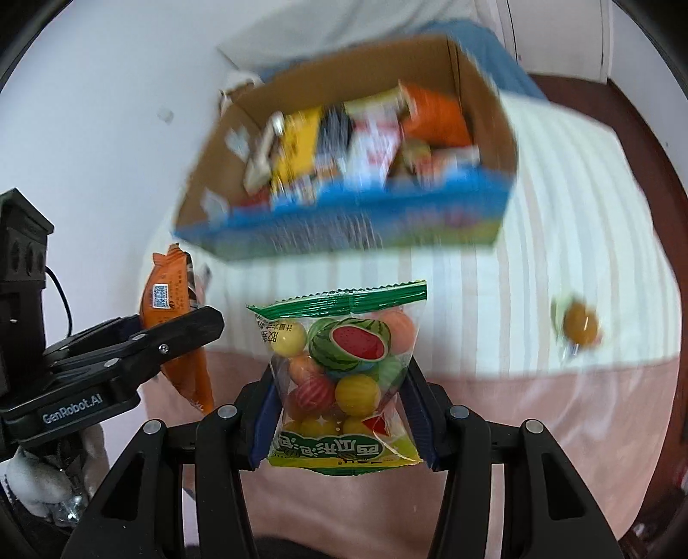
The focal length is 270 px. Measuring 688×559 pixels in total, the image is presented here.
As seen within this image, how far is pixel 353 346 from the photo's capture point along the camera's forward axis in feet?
0.315

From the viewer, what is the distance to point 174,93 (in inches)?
34.93

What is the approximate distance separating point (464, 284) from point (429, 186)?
0.405 ft

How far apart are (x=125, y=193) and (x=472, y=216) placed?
1.199 m

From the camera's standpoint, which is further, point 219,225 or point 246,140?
point 246,140

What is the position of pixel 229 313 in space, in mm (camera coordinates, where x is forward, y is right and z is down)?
(364, -167, 38)

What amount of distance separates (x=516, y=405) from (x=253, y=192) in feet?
1.395

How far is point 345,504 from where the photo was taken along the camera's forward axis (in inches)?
9.59

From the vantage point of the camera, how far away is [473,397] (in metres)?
0.225

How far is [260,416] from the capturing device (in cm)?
8.7

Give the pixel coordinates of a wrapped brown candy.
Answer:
(578, 325)

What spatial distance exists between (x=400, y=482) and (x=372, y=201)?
28.1 centimetres

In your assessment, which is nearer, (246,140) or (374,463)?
(374,463)

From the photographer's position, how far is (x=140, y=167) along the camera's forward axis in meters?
0.816

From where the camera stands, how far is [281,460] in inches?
3.94

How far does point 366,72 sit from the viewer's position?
27.2 cm

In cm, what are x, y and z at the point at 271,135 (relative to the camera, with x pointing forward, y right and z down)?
(35.0, -11.1, -23.1)

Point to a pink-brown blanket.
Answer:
(559,430)

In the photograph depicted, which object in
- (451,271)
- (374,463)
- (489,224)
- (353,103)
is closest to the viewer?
(374,463)
